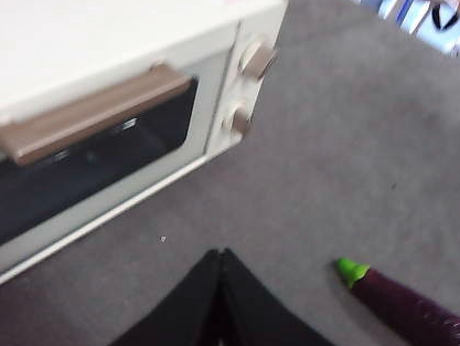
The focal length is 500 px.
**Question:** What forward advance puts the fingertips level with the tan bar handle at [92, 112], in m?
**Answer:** 0.195

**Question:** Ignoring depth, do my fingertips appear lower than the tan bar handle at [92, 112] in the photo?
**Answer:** yes

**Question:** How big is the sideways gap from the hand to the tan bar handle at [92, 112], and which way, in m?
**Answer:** left by 0.079

